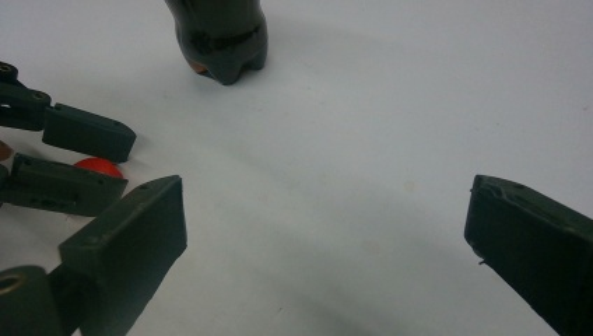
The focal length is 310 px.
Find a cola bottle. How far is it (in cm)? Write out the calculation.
Pixel: (221, 30)
Opposite edges: (179, 42), (266, 42)
Size in pixels = 266 − 179 = 87 px
Physical size ≈ 5.6 cm
Depth = focal length × physical size ÷ size in pixels = 310 × 5.6 ÷ 87 = 20.0 cm
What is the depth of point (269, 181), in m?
0.171
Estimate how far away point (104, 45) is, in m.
0.255
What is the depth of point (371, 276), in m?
0.139
